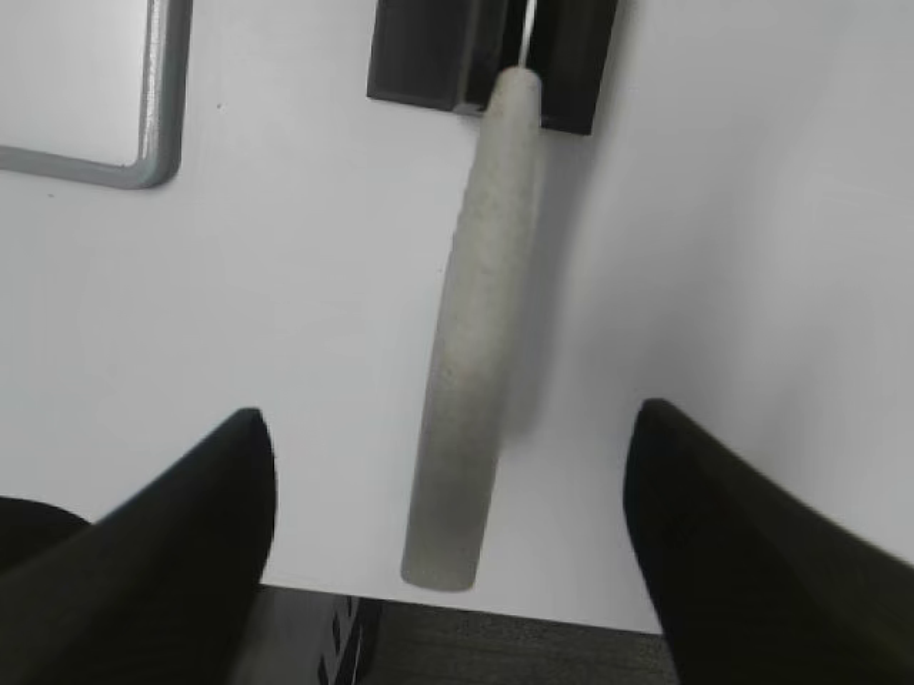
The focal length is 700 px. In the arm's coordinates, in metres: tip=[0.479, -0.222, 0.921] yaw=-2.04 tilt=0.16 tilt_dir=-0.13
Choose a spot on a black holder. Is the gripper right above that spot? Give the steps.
Black holder: pixel (439, 50)
Where the gripper would land: (455, 424)
Gap right in the picture ≈ -0.008 m
Gap up in the picture ≈ 0.079 m
Picture right, in the arm's axes = (cos(yaw), sin(yaw)) = (cos(-2.04), sin(-2.04)) = (-0.452, -0.892)
Picture up, in the arm's axes = (-sin(yaw), cos(yaw)) = (0.892, -0.452)
Move = gap right × picture right + gap up × picture up = -0.008 × (-0.452, -0.892) + 0.079 × (0.892, -0.452) = (0.074, -0.029) m
Goal = tip + move = (0.479, -0.222) + (0.074, -0.029) = (0.553, -0.251) m
Length of the move = √(0.074² + (-0.029)²) = 0.079 m
Lined up (within 0.02 m)? 0.079 ≥ 0.02, so no
